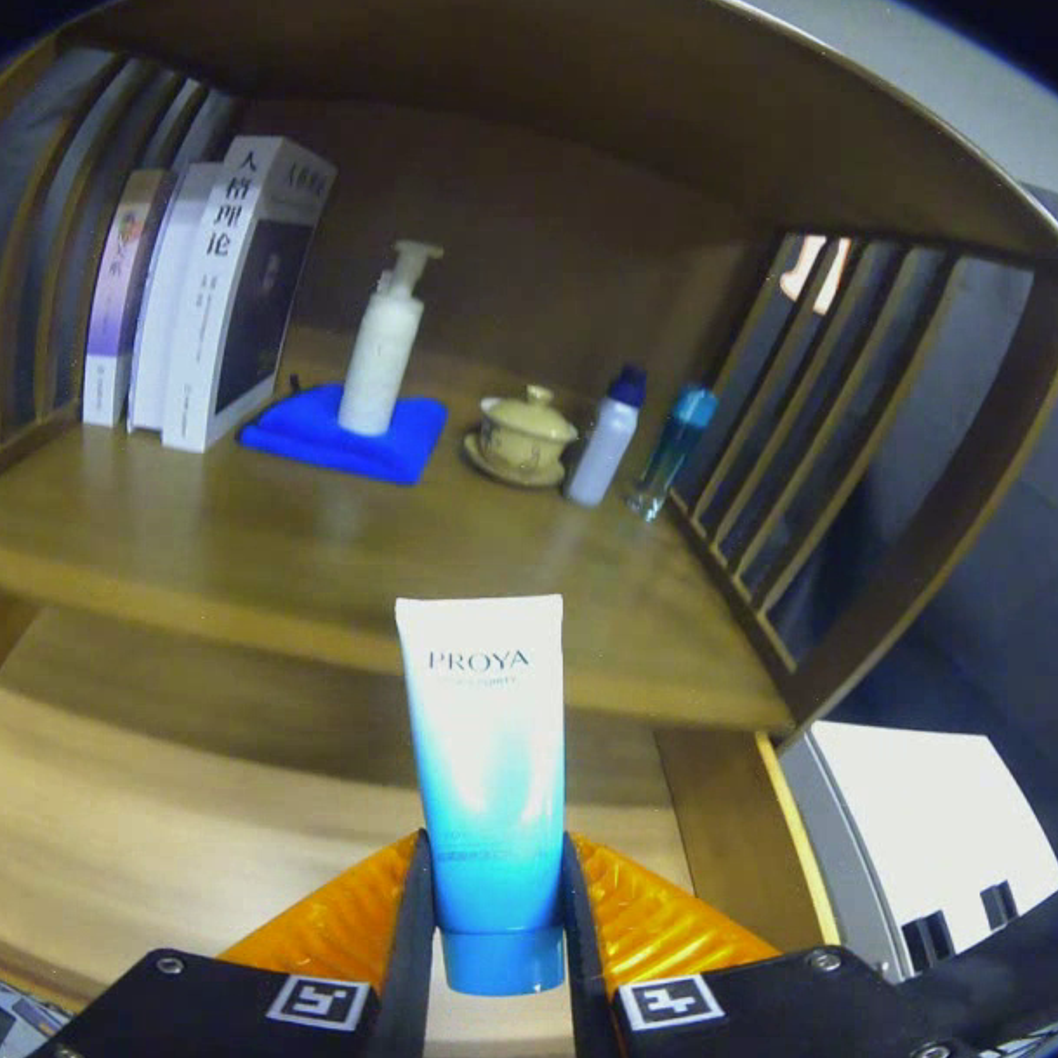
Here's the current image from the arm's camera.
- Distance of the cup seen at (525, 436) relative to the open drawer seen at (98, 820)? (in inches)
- approx 16.1 in
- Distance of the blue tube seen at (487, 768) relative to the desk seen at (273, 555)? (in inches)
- approx 8.6 in
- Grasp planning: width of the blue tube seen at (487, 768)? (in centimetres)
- Around 3.4 cm across.
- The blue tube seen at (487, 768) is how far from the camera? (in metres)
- It's roughly 0.124 m from the lens.
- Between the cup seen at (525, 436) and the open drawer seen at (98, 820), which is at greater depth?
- The cup is the more distant one.
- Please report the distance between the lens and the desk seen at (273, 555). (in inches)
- Looks like 11.5 in.
